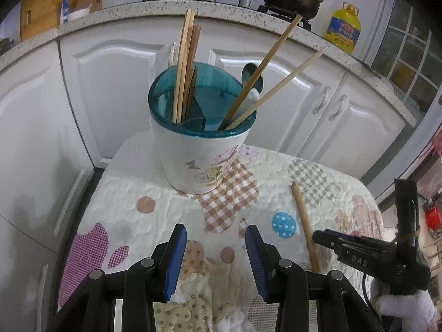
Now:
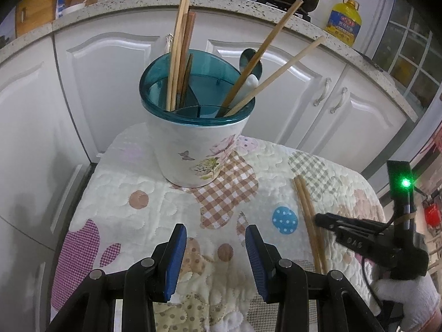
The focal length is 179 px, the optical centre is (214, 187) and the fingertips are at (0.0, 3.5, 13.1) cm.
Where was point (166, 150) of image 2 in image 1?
[172, 159]
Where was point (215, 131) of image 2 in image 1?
[219, 142]
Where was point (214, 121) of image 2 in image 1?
[219, 134]
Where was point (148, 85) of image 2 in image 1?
[156, 97]
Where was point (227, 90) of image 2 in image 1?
[230, 101]
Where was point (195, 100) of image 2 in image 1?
[200, 111]
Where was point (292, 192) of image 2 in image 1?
[291, 198]
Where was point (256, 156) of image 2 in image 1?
[257, 164]
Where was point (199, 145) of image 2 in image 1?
[205, 155]
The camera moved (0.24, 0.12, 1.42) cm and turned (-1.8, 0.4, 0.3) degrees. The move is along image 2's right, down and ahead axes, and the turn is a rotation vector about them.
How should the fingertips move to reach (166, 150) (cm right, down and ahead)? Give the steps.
Match in image 1: (172, 159)
Lens distortion: small
With the camera's turn undone = (172, 159) rotated by (1.8, -0.4, -0.3) degrees = (170, 153)
Disparity in x = 170 − 166 = 4 px, too small to triangulate
Depth by eye ≈ 17.4 cm
Right of the camera ≈ -4.9 cm
Down from the camera ≈ -3.7 cm
Offset = (right, down, depth) − fingertips = (-4.9, -3.7, 17.4) − (0.0, 3.5, 13.1) = (-4.9, -7.2, 4.3) cm
Would the fingertips close on that exact spot? no
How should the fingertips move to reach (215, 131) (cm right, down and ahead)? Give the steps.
Match in image 1: (219, 142)
Lens distortion: small
With the camera's turn undone = (219, 142) rotated by (1.8, -0.4, -0.3) degrees = (218, 136)
Disparity in y = 136 − 131 = 5 px, too small to triangulate
Depth by eye ≈ 14.8 cm
Right of the camera ≈ 0.1 cm
Down from the camera ≈ -4.8 cm
Offset = (right, down, depth) − fingertips = (0.1, -4.8, 14.8) − (0.0, 3.5, 13.1) = (0.1, -8.3, 1.7) cm
Would the fingertips close on that exact spot? no
